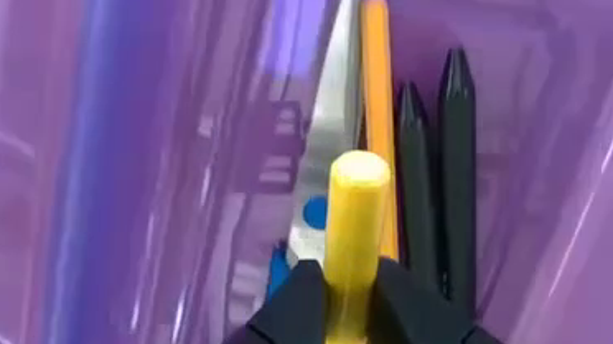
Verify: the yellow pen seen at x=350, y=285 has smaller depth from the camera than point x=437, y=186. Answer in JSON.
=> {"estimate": true}
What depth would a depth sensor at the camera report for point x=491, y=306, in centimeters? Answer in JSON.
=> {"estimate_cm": 17.1}
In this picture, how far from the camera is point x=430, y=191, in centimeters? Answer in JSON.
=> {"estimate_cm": 15.1}
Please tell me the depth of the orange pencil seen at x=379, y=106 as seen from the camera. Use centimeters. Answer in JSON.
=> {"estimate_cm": 14.4}
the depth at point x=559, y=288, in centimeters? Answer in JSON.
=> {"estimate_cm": 16.8}
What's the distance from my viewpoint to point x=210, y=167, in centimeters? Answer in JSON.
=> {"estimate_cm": 17.5}
